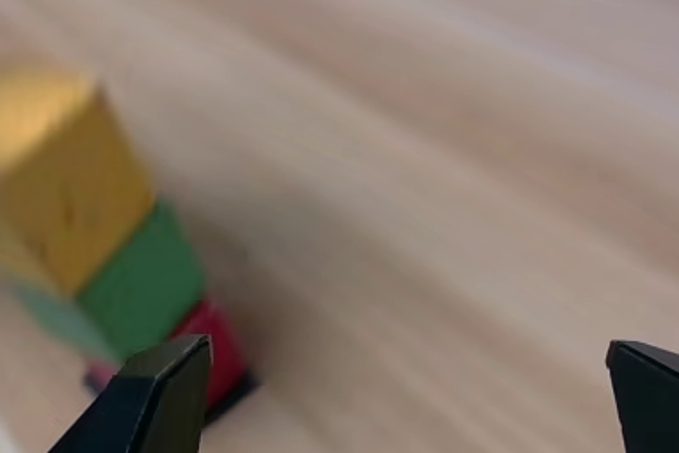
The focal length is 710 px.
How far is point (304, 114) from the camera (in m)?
0.347
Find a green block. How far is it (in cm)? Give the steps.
Location: (150, 283)
Edge pixels: (52, 333), (192, 254)
Size in the image = √((192 − 52)² + (333 − 254)²) = 161 px
Real size ≈ 4.9 cm
Depth = focal length × real size / size in the image = 710 × 4.9 / 161 = 21.6 cm
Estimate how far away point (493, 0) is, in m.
0.389
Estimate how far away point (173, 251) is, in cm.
20.5
